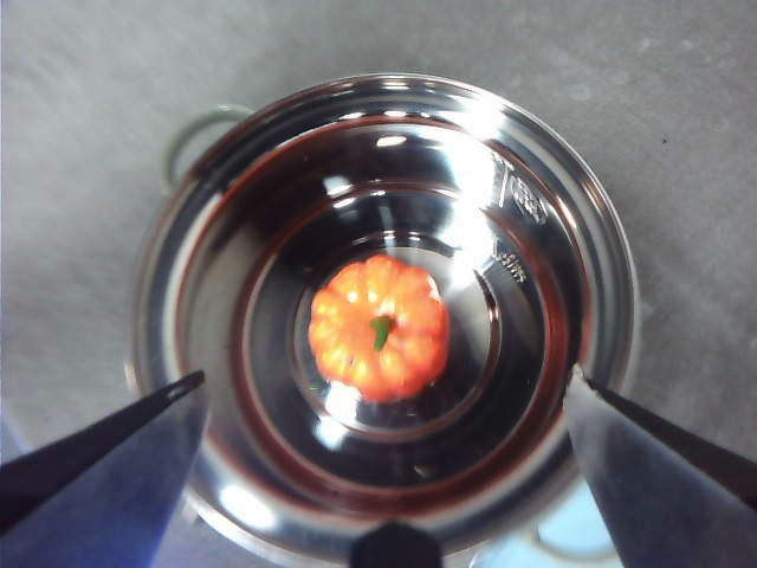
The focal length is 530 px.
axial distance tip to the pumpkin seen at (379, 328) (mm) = 126
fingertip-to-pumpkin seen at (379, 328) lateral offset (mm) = 4 to the left
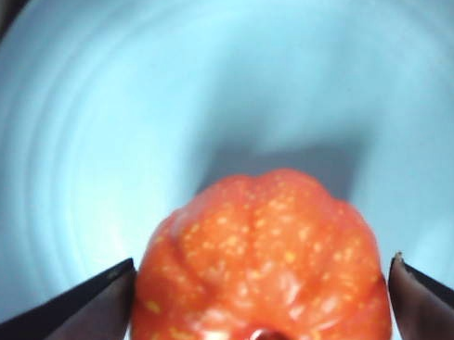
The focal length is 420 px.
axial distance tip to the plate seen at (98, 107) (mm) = 39
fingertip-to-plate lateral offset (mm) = 60 to the left
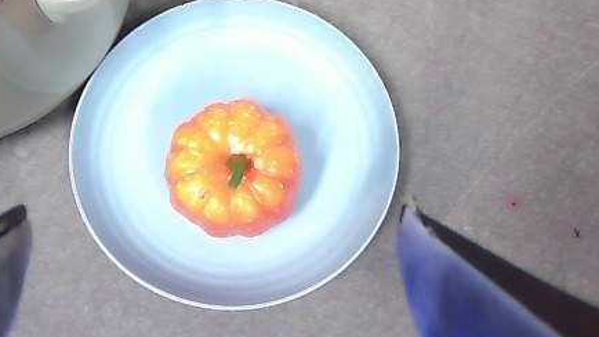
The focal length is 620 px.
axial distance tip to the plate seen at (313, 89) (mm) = 267
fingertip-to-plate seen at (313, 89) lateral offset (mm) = 65 to the right
